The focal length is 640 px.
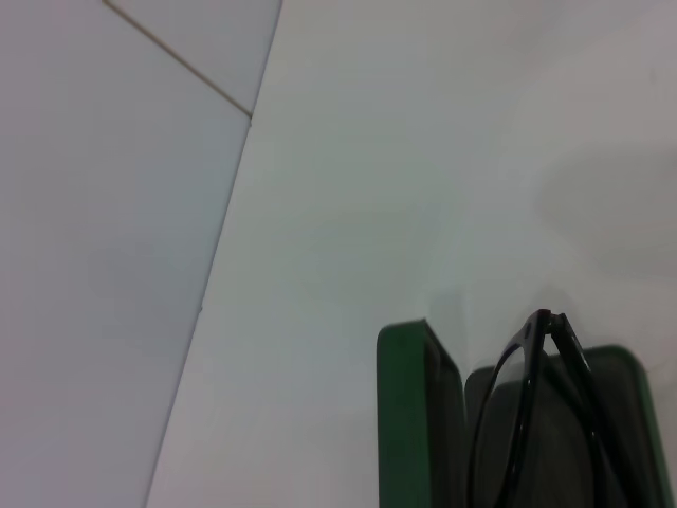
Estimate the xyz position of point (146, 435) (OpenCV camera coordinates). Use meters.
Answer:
(-0.103, 0.100, 0.363)

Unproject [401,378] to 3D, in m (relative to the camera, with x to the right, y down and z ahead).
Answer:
(0.022, 0.038, 0.202)

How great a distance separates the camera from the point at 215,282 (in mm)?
398

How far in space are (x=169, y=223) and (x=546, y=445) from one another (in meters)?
0.24

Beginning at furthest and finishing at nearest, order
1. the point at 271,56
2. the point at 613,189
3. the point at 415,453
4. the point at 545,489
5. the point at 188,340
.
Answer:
the point at 271,56
the point at 188,340
the point at 613,189
the point at 545,489
the point at 415,453

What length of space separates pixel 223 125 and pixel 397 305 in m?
0.18

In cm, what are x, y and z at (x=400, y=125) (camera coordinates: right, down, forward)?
(3.8, -7.3, 35.8)

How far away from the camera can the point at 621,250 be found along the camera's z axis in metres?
0.26

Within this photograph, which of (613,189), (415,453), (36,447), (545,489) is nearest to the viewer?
(415,453)

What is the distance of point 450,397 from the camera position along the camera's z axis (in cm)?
22.3

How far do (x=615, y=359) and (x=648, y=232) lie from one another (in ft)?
0.18

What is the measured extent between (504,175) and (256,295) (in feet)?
0.51

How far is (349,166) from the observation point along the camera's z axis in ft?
1.21

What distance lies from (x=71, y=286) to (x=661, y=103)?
28.7 centimetres

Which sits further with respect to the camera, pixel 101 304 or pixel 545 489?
pixel 101 304

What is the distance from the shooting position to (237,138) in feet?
1.40

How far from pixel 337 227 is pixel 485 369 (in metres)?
0.12

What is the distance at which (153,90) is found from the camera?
14.88 inches

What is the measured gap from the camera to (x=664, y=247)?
0.25m

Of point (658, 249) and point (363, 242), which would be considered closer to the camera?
point (658, 249)

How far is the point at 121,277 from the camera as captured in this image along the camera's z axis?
13.92 inches

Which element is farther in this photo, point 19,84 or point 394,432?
point 19,84

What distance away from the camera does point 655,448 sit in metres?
0.21
